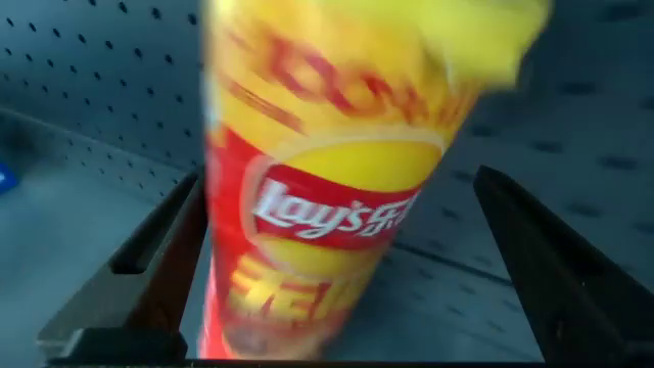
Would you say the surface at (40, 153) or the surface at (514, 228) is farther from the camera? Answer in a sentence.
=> Of the pair the surface at (40, 153) and the surface at (514, 228), the one farther out is the surface at (40, 153).
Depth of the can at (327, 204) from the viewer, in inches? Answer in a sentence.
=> The range from the camera to the can at (327, 204) is 3.1 inches.
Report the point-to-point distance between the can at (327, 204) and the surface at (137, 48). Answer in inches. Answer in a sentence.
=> From the can at (327, 204) to the surface at (137, 48) it is 7.9 inches.
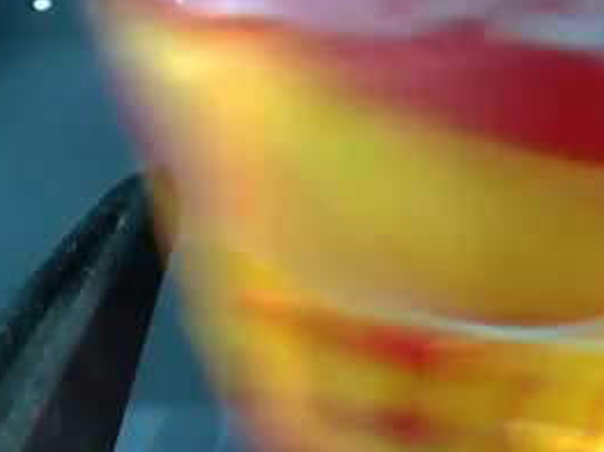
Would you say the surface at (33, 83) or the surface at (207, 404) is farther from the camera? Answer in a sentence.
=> Of the pair the surface at (33, 83) and the surface at (207, 404), the one farther out is the surface at (33, 83).
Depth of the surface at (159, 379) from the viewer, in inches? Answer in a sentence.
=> The range from the camera to the surface at (159, 379) is 7.8 inches.
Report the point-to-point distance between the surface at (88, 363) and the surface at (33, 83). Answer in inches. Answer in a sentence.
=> From the surface at (88, 363) to the surface at (33, 83) it is 8.4 inches.
